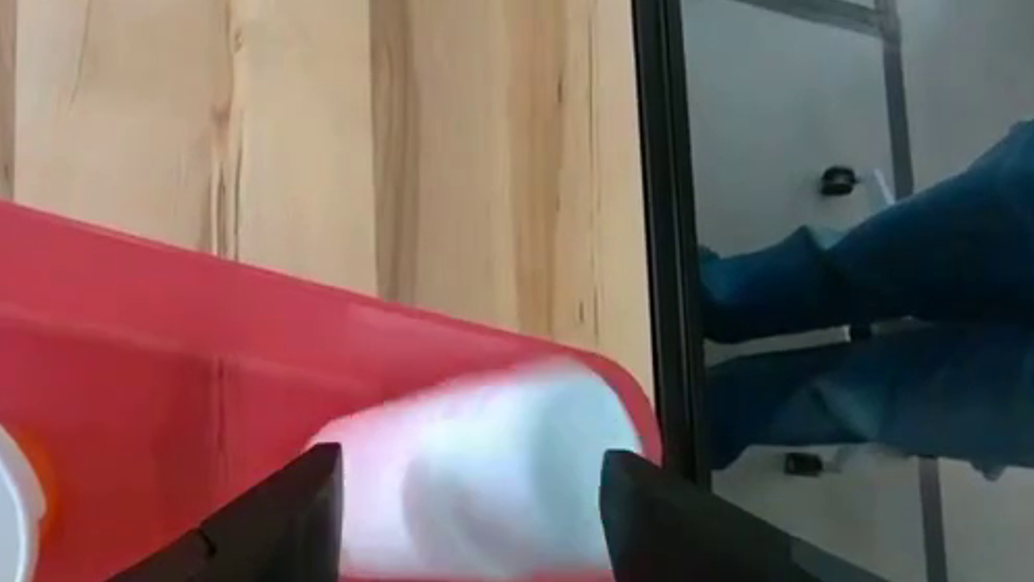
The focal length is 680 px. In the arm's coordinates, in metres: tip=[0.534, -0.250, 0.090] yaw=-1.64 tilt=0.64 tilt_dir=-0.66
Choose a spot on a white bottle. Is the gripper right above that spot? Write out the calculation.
White bottle: at (478, 482)
Going straight down, the gripper lands at: (468, 485)
Offset right in the picture ≈ 0.002 m
Offset up in the picture ≈ 0.000 m
Picture right, in the arm's axes = (cos(yaw), sin(yaw)) = (cos(-1.64), sin(-1.64)) = (-0.069, -0.998)
Picture up, in the arm's axes = (-sin(yaw), cos(yaw)) = (0.998, -0.069)
Move = offset right × picture right + offset up × picture up = 0.002 × (-0.069, -0.998) + 0.000 × (0.998, -0.069) = (0.000, -0.002) m
Goal = tip + move = (0.534, -0.250) + (0.000, -0.002) = (0.534, -0.252) m
Distance to move = √(0.000² + (-0.002)²) = 0.002 m
Lined up (within 0.02 m)? 0.002 < 0.02, so yes
